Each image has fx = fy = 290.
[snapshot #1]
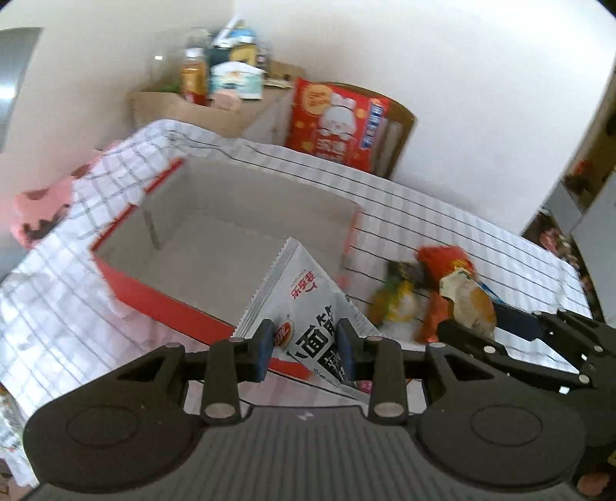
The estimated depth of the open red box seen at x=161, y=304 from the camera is 0.267m.
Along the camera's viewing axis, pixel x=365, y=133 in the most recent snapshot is 1.005m out.
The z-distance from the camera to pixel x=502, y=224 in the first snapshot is 1.237m.
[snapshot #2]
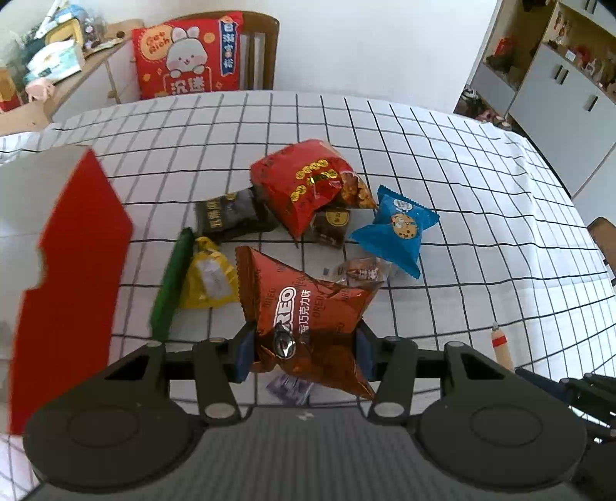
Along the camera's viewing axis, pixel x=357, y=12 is 0.705m out.
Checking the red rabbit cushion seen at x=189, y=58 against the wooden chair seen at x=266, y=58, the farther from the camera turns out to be the wooden chair.
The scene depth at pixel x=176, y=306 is 0.203m.
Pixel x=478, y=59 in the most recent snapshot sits 1.956m from the camera.
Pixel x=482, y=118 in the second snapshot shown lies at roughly 1.878m from the camera.
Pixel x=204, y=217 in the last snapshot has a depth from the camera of 0.235m.
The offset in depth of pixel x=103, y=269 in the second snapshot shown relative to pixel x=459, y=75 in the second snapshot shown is -0.715m.
